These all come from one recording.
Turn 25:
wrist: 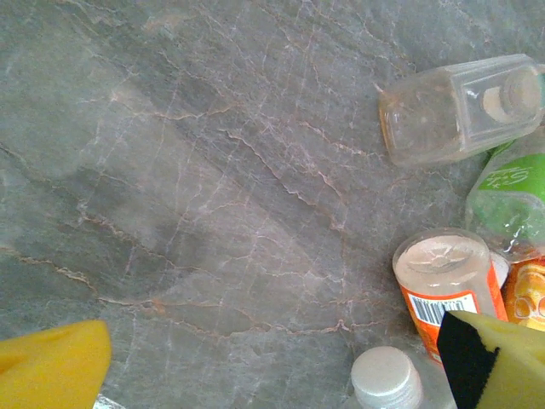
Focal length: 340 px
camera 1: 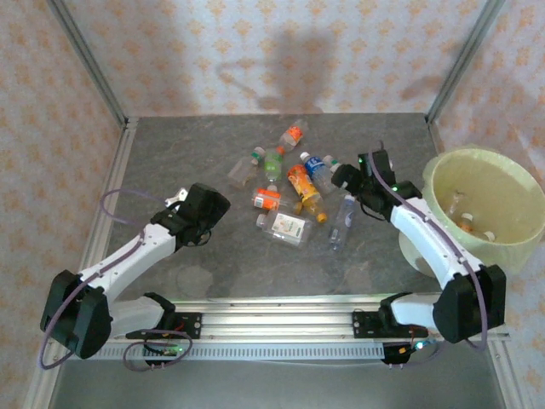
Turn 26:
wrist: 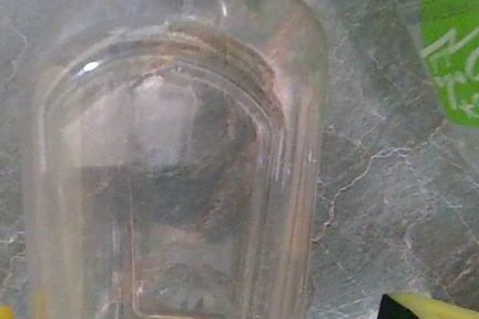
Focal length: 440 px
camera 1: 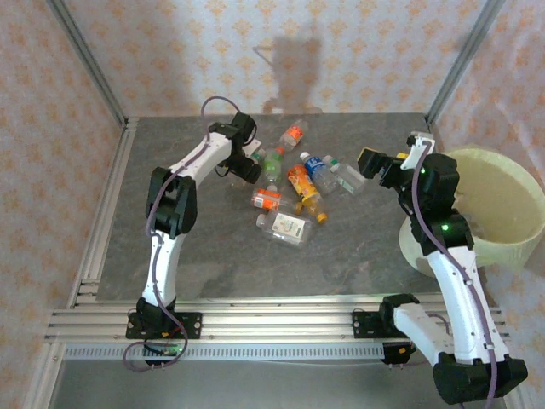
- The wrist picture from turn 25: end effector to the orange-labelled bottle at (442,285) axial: 9 cm
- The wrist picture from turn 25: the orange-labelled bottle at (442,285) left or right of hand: Right
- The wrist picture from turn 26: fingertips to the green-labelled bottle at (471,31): 8 cm
